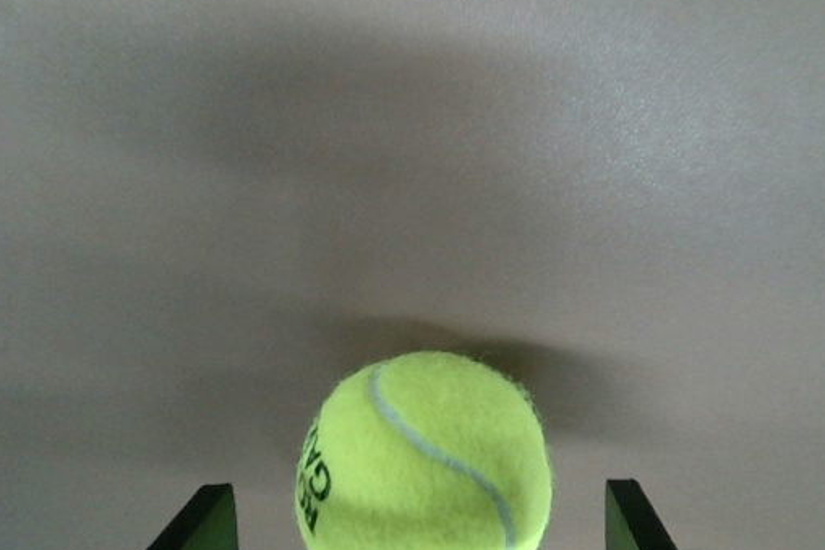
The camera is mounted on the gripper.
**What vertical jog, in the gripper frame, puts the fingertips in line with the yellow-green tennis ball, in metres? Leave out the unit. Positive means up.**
0.012

